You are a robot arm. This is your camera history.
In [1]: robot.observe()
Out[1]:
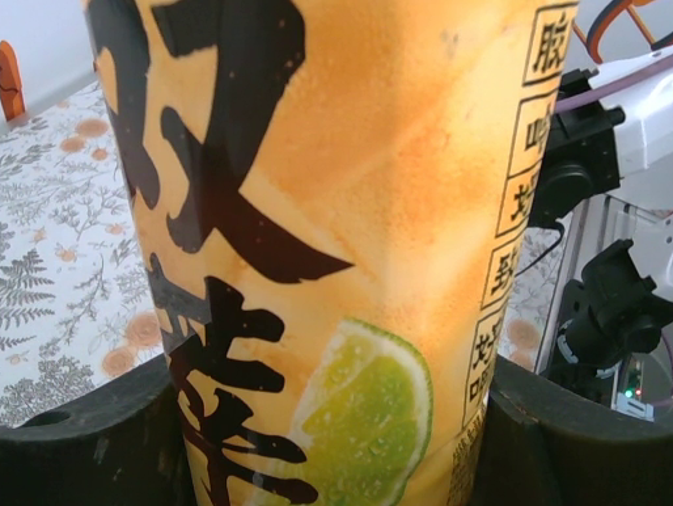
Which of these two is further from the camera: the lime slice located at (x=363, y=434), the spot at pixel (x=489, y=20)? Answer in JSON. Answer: {"estimate": "lime slice located at (x=363, y=434)"}
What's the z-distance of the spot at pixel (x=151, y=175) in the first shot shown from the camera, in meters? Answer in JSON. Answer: {"estimate_m": 0.065}
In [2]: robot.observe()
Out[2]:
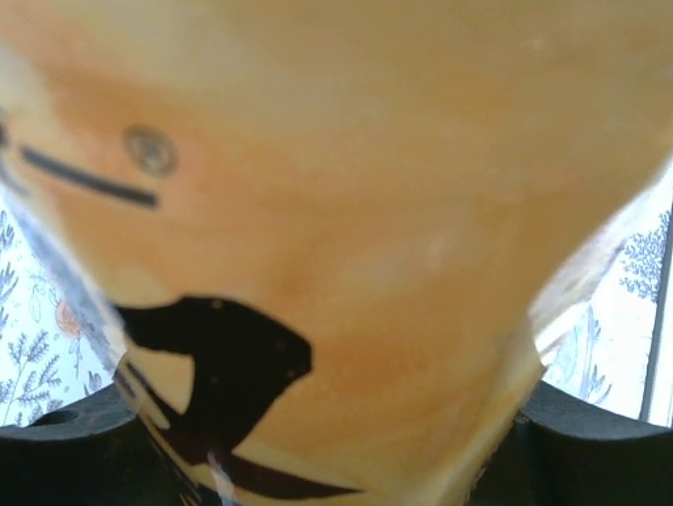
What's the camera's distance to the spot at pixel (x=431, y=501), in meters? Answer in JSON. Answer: {"estimate_m": 0.073}
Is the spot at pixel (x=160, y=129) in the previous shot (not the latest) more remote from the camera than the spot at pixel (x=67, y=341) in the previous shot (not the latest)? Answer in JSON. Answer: {"estimate": false}
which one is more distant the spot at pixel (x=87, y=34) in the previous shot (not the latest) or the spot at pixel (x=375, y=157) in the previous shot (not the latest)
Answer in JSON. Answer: {"estimate": "spot at pixel (x=87, y=34) in the previous shot (not the latest)"}
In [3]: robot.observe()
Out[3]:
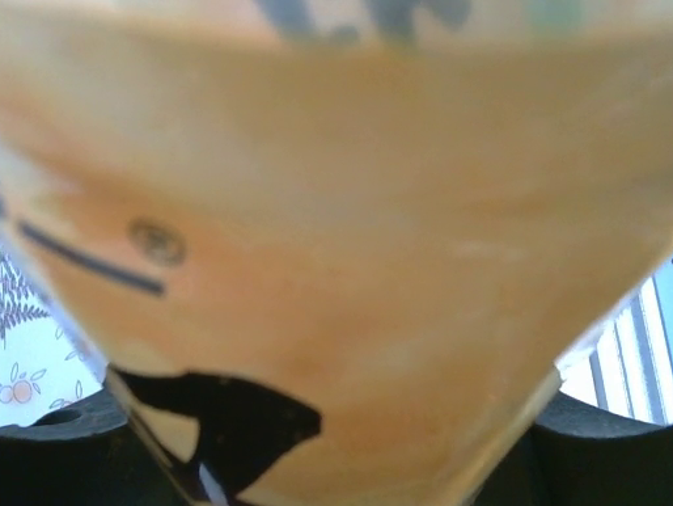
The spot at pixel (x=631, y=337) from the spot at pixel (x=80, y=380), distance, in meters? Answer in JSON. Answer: {"estimate_m": 0.328}
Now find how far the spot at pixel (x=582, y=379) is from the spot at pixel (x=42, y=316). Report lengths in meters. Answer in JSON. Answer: {"estimate_m": 0.324}
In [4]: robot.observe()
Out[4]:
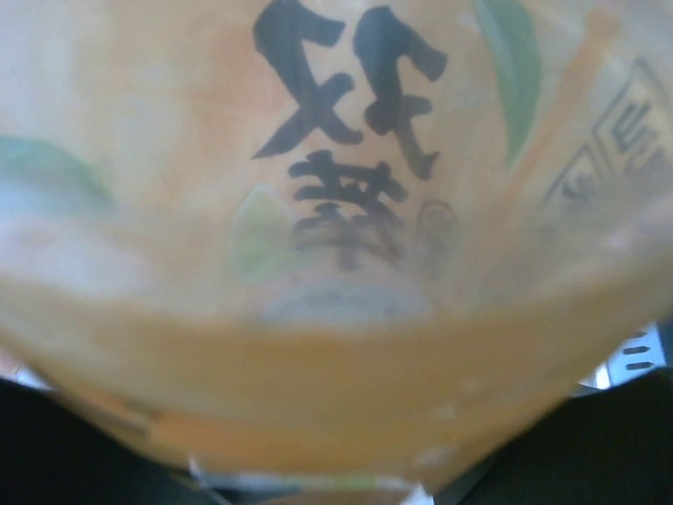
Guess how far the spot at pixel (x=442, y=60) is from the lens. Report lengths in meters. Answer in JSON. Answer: {"estimate_m": 0.330}
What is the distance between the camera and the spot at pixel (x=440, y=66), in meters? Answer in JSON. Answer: {"estimate_m": 0.331}
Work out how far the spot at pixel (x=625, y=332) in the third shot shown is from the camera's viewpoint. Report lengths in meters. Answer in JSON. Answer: {"estimate_m": 0.304}
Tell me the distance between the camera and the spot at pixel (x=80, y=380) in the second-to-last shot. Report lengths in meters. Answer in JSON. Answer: {"estimate_m": 0.300}
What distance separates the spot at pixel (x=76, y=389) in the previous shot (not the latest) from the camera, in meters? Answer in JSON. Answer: {"estimate_m": 0.300}
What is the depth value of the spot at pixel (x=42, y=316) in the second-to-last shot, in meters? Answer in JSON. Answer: {"estimate_m": 0.306}
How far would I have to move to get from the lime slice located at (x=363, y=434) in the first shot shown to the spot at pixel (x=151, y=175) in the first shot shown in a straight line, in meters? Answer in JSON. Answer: {"estimate_m": 0.046}
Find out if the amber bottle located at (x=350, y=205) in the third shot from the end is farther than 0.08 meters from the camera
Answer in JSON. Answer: {"estimate": false}
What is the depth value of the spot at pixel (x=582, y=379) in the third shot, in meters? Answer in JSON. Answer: {"estimate_m": 0.300}
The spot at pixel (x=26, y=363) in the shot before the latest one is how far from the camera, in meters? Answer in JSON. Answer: {"estimate_m": 0.302}
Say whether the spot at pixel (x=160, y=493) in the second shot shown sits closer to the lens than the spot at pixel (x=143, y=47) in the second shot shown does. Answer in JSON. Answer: {"estimate": false}
